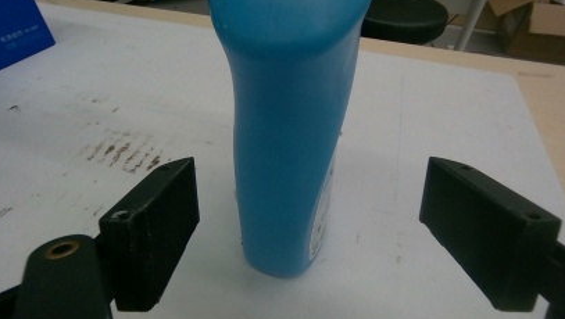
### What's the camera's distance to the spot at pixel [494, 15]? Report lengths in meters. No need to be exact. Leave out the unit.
1.77

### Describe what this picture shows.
A blue plastic bottle stands on a white, marked tabletop between the two dark fingers of a gripper.

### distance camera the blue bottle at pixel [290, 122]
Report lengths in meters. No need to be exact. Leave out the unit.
0.10

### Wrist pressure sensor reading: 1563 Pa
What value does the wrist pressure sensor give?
1563 Pa

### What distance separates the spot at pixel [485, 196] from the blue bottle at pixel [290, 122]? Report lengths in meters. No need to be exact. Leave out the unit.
0.06

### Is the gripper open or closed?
It is open.

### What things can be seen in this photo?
A blue bottle, two dark gripper fingers, a white tabletop, part of a blue object, a round black seat and a cardboard box.

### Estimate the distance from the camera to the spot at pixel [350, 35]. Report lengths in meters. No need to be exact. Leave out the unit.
0.08

